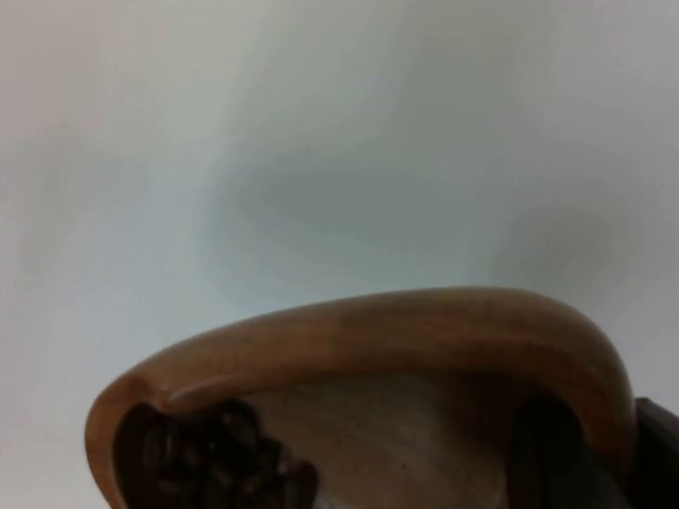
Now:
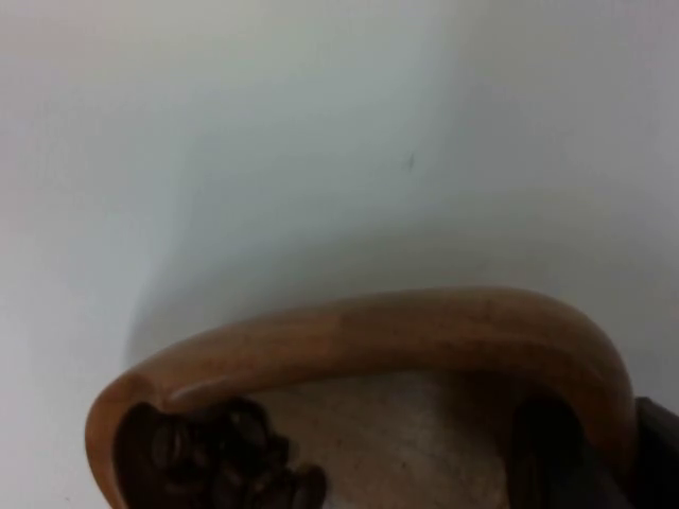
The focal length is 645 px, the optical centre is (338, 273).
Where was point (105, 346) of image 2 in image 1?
[138, 255]
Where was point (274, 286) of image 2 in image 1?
[238, 222]
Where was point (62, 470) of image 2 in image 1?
[110, 328]
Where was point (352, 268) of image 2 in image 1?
[283, 212]
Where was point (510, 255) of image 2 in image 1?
[372, 206]
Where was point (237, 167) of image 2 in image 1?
[218, 153]
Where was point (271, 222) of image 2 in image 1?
[237, 185]
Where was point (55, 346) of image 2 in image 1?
[109, 254]
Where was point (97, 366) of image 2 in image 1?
[133, 267]
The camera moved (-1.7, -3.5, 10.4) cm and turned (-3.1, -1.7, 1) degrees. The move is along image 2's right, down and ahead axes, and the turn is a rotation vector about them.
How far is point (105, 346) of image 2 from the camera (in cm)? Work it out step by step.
Match in image 1: (138, 255)
Lens distortion: small
Without the rotation = (138, 255) rotated by (3.1, 1.7, -1) degrees = (158, 224)
Disparity in y = 224 - 346 = -122 px
Pixels from centre = 224 - 273 = -49 px
Depth = (focal length · move down - pixels from centre · move ahead) / disparity = (645 · (-3.5) - (-49) · 10.4) / (-122) = (-2257.5 - (-509.6)) / (-122) = -1747.9 / (-122) = 14.3 cm
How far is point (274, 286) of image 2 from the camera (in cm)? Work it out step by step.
Match in image 1: (238, 222)
Lens distortion: small
Without the rotation = (238, 222) rotated by (3.1, 1.7, -1) degrees = (256, 189)
Disparity in y = 189 - 286 = -97 px
Pixels from centre = 189 - 273 = -84 px
Depth = (focal length · move down - pixels from centre · move ahead) / disparity = (645 · (-3.5) - (-84) · 10.4) / (-97) = (-2257.5 - (-873.6)) / (-97) = -1383.9 / (-97) = 14.3 cm
